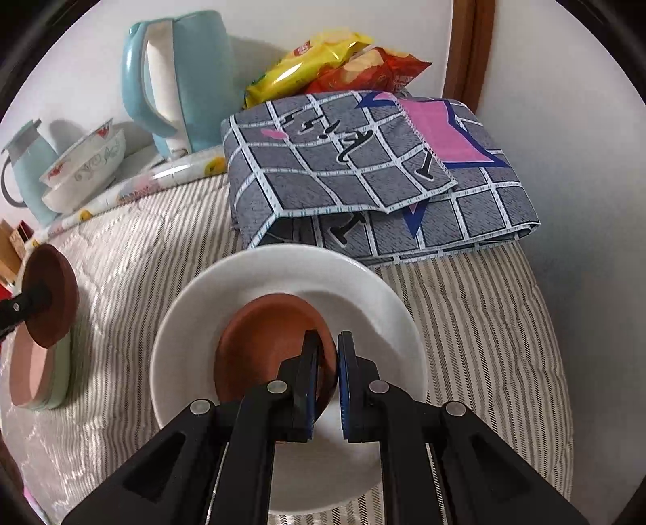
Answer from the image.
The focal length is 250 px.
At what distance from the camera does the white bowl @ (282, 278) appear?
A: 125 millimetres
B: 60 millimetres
A
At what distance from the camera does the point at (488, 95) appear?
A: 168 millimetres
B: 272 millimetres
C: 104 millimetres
B
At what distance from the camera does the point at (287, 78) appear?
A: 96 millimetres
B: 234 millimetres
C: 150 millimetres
B
